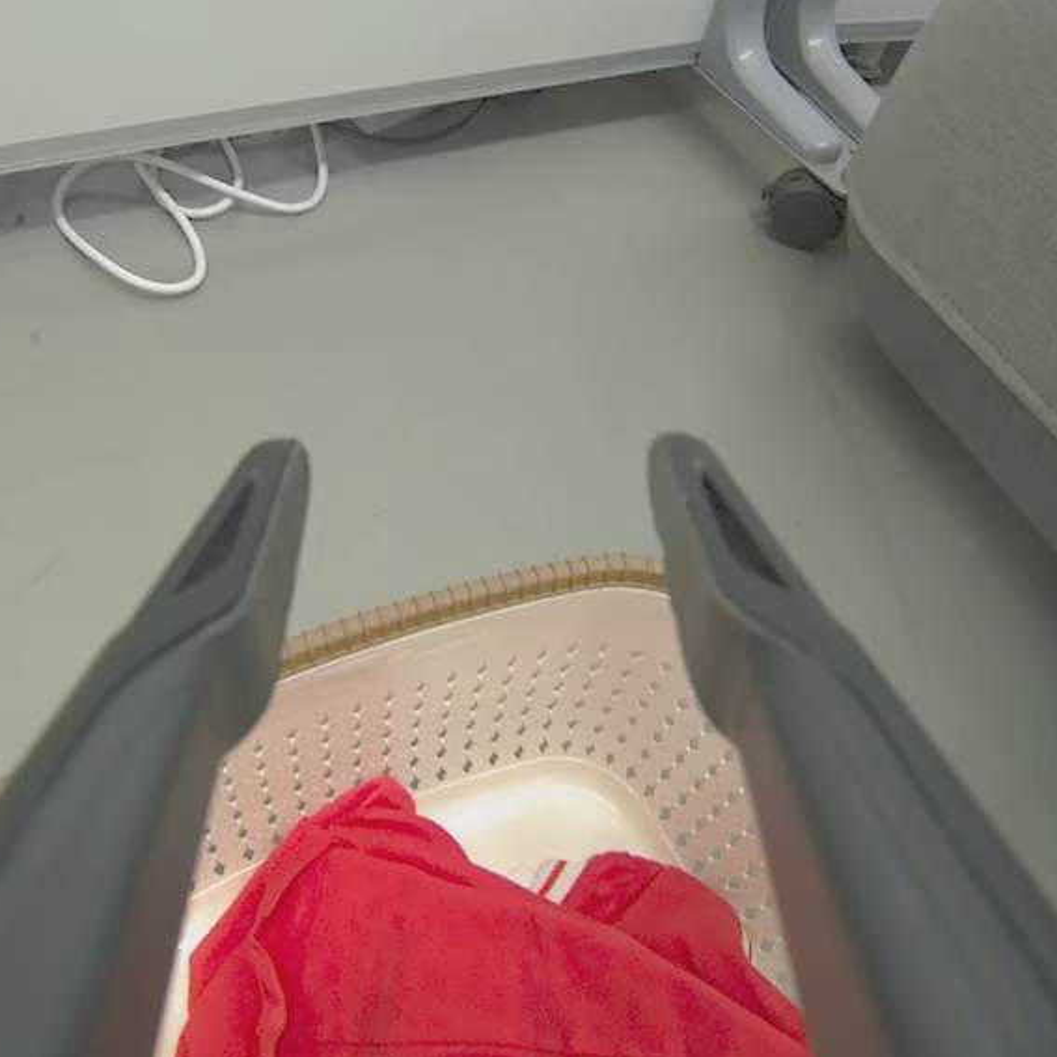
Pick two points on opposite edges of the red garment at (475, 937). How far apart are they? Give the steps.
Actual size: about 19.8 cm
Opposite edges: (207, 937), (741, 937)
Size in the image = 741 - 207 = 534 px
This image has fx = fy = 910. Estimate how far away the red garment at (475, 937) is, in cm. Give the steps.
Distance = focal length * actual size / size in the image = 910 * 19.8 / 534 = 33.7 cm
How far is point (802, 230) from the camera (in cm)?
71.7
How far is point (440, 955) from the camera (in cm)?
32.1
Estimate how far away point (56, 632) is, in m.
0.45
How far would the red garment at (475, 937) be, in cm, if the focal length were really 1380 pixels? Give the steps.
Distance = focal length * actual size / size in the image = 1380 * 19.8 / 534 = 51.2 cm
